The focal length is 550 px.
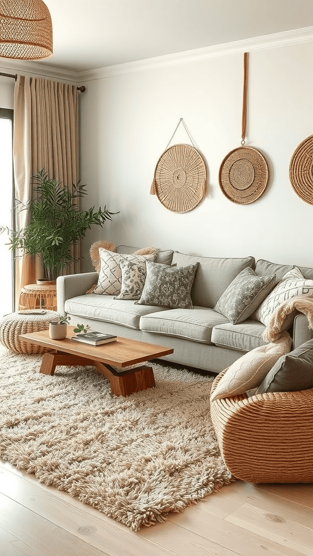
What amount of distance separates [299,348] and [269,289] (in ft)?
4.43

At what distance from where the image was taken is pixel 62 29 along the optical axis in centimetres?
456

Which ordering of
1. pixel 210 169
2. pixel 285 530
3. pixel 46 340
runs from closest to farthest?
pixel 285 530 → pixel 46 340 → pixel 210 169

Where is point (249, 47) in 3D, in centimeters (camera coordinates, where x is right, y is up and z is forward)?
(80, 199, 475)

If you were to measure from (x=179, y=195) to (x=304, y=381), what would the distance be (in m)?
3.21

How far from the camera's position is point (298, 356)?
258 cm

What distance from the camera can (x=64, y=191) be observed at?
606 centimetres

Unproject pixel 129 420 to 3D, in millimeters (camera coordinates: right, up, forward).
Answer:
(-160, -834, 3225)

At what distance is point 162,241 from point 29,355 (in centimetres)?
184

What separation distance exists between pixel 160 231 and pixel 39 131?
170 cm

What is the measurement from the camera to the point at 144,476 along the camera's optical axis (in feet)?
8.38

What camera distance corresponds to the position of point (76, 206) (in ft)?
21.2

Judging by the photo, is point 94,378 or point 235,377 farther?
point 94,378

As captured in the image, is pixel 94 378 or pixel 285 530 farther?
pixel 94 378

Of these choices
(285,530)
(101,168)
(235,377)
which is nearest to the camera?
(285,530)

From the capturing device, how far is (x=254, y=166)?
4.83 metres

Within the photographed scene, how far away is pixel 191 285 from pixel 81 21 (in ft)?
7.53

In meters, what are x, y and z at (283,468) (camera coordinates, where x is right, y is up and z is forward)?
(0.57, -0.85, 2.46)

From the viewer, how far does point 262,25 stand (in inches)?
170

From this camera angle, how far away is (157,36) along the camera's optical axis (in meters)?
4.70

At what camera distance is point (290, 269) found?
4227 millimetres

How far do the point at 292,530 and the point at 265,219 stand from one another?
10.1ft

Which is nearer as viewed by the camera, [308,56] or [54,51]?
[308,56]
